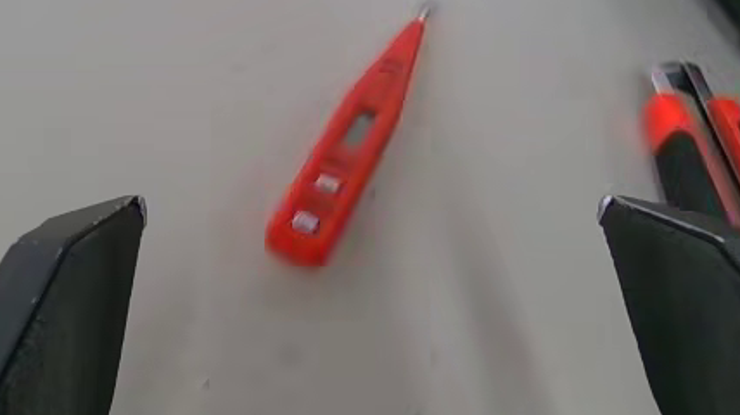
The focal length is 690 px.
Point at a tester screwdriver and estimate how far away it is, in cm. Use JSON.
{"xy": [350, 147], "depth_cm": 19.5}
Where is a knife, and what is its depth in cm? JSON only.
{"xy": [709, 158], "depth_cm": 19.7}
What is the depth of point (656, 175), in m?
0.205
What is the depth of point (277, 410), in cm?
15.7
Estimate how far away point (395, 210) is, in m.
0.192
